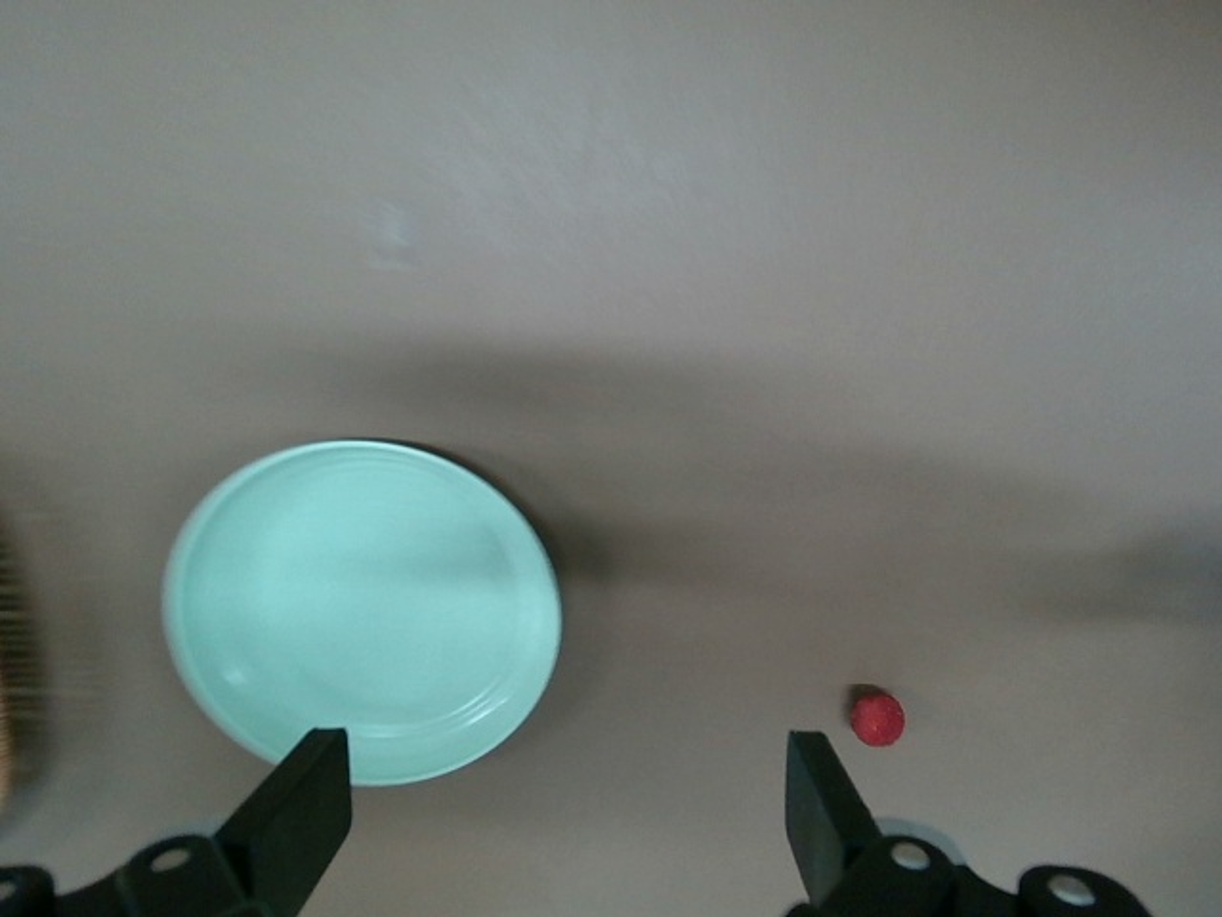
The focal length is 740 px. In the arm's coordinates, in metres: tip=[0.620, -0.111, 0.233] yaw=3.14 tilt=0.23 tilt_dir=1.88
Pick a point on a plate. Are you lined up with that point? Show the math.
Plate: at (358, 587)
Spot straight below the gripper: (564, 450)
Offset right in the picture ≈ -0.115 m
Offset up in the picture ≈ -0.071 m
Picture right, in the arm's axes = (cos(yaw), sin(yaw)) = (cos(3.14), sin(3.14)) = (-1.000, 0.002)
Picture up, in the arm's axes = (-sin(yaw), cos(yaw)) = (-0.002, -1.000)
Move = offset right × picture right + offset up × picture up = -0.115 × (-1.000, 0.002) + (-0.071) × (-0.002, -1.000) = (0.115, 0.071) m
Goal = tip + move = (0.620, -0.111) + (0.115, 0.071) = (0.735, -0.040) m
Distance to move = √(0.115² + 0.071²) = 0.135 m
Lined up (within 0.02 m)? 0.135 ≥ 0.02, so no
